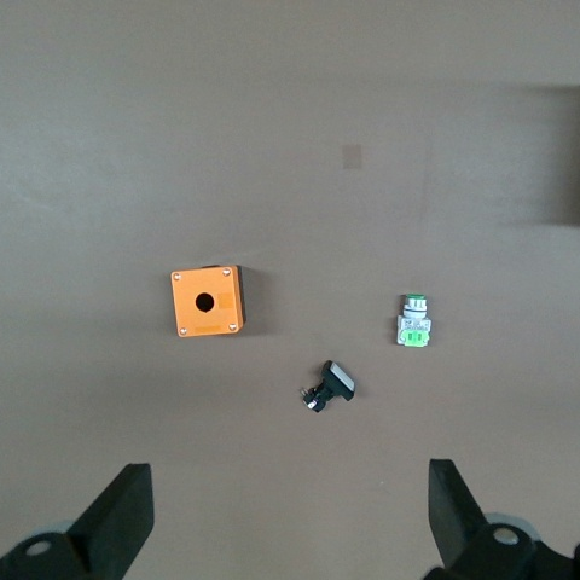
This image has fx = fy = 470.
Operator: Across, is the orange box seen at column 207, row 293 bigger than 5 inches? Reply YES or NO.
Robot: NO
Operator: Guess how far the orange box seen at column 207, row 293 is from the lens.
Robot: 21.3 inches
